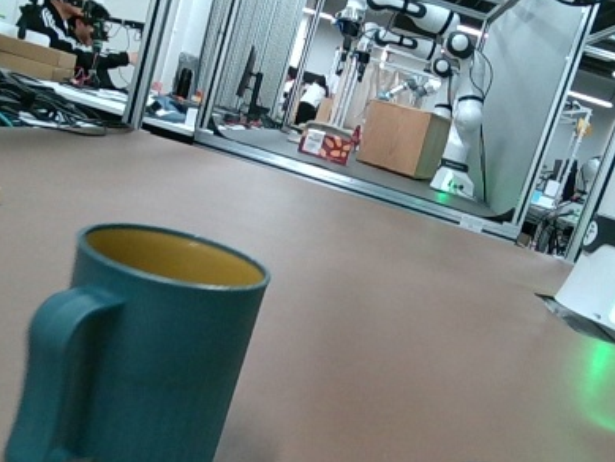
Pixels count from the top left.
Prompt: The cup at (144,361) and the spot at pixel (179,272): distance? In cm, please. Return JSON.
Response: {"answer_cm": 6.3}

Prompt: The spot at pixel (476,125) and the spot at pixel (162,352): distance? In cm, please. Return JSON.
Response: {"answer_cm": 263.8}

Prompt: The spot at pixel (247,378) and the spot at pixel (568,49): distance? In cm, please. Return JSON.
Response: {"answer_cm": 218.2}

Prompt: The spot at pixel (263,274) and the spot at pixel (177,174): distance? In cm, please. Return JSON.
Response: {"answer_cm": 88.3}

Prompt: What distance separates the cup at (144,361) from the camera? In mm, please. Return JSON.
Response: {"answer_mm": 235}

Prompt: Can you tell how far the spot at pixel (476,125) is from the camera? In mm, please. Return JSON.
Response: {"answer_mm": 2697}

